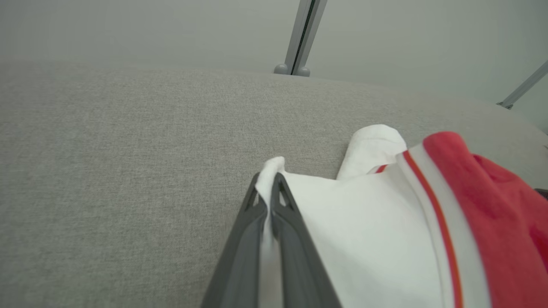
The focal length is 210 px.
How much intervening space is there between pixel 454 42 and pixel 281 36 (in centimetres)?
55.8

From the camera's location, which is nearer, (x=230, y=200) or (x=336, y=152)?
(x=230, y=200)

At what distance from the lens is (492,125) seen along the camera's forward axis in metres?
0.345

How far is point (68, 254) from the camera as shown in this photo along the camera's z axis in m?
0.109

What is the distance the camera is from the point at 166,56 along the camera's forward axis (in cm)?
53.7

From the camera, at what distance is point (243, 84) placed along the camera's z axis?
0.885ft

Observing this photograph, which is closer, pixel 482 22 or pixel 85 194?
pixel 85 194

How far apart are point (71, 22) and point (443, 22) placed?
3.141 ft

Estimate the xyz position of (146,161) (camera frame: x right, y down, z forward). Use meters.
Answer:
(-0.096, -0.002, 0.156)

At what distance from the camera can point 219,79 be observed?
271 mm

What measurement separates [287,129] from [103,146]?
0.156 meters

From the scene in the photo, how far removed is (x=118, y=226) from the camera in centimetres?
12.3

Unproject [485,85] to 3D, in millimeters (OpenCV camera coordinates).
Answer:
(837, -310, 790)

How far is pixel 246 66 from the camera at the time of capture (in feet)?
1.952

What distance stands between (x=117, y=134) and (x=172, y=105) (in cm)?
5.7

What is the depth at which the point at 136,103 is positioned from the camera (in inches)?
7.83

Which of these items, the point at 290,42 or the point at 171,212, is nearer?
the point at 171,212
